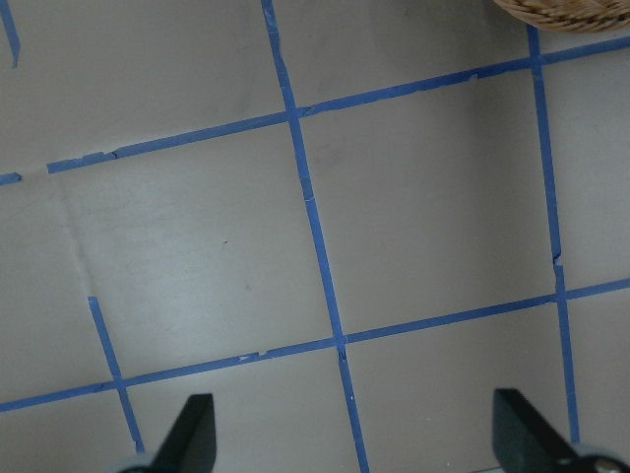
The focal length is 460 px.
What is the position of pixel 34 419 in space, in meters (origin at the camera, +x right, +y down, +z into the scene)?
(-0.316, 0.204, 0.509)

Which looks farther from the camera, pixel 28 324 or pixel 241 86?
pixel 28 324

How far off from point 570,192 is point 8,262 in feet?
1.894

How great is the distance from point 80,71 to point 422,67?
0.325 m

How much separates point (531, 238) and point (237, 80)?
331 millimetres

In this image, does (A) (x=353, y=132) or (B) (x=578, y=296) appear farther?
(B) (x=578, y=296)

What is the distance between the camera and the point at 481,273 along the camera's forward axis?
473 millimetres

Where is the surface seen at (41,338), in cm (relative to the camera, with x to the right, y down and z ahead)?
(-29.5, 10.9, 48.9)

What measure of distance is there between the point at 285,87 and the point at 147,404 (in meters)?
0.370

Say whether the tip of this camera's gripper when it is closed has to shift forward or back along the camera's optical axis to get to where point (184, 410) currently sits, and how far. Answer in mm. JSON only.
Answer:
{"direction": "back", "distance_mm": 26}

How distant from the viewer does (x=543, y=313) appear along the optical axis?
18.97 inches

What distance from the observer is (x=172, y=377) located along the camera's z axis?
0.498m

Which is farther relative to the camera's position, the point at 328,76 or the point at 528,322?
the point at 528,322

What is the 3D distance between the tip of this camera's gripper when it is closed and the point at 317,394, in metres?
0.361

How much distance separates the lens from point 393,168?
0.451 m

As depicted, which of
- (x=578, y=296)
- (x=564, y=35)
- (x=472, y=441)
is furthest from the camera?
(x=472, y=441)

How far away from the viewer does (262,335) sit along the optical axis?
0.488 m

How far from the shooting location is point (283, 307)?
48.1 centimetres

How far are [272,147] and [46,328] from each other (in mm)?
309

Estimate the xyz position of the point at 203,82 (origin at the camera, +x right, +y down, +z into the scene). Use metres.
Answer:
(-0.108, -0.147, 0.436)

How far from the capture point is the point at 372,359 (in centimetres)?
49.3

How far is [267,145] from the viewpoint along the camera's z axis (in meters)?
0.447

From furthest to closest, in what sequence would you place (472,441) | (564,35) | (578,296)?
(472,441), (578,296), (564,35)

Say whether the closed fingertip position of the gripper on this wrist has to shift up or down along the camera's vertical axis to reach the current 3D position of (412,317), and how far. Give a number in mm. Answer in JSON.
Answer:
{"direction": "down", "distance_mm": 28}

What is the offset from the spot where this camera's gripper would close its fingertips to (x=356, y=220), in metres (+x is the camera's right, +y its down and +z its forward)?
(0.028, -0.074, 0.302)

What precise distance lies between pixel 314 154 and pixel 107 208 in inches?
8.45

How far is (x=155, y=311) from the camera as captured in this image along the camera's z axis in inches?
18.99
